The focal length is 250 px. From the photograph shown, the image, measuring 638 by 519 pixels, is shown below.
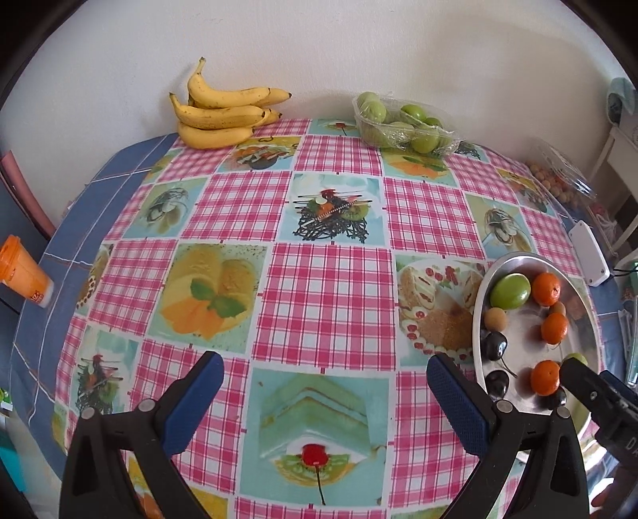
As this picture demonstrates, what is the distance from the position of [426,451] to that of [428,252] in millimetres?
200

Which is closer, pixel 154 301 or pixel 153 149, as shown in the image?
pixel 154 301

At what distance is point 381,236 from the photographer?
10.31 inches

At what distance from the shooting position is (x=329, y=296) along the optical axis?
226 mm

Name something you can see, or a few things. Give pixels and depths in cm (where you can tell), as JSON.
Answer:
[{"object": "round steel tray", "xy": [481, 296], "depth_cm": 18.9}, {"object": "orange cup", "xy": [24, 276]}]

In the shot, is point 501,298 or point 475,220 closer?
point 501,298

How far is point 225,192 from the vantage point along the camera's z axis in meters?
0.30

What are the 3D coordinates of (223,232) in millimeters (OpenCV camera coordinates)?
(-117, -57, 265)

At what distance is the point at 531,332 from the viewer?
0.659 feet

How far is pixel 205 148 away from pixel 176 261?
252 mm

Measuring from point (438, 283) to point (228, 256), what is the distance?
0.22m

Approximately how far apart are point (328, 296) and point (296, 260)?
0.05 meters

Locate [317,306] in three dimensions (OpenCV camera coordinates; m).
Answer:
(-0.006, 0.023, 0.222)

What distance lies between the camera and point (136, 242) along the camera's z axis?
26.0 centimetres

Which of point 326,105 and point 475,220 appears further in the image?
point 326,105

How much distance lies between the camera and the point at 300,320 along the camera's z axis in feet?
0.71

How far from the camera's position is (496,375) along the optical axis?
16.5 centimetres

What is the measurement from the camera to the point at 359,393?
0.18m
